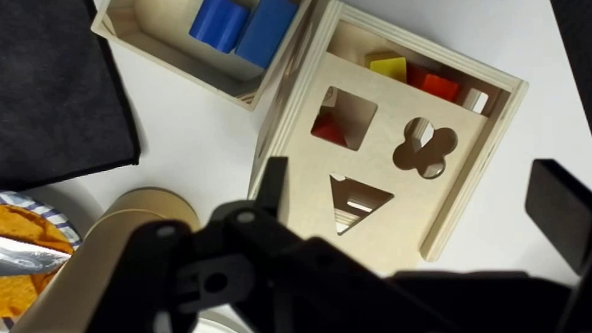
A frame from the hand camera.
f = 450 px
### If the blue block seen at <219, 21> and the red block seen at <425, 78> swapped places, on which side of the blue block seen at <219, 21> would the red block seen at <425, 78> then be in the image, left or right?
Left

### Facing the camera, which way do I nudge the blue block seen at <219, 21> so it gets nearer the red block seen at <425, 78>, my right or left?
Left

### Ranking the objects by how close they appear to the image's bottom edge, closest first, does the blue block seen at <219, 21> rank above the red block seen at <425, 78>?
No

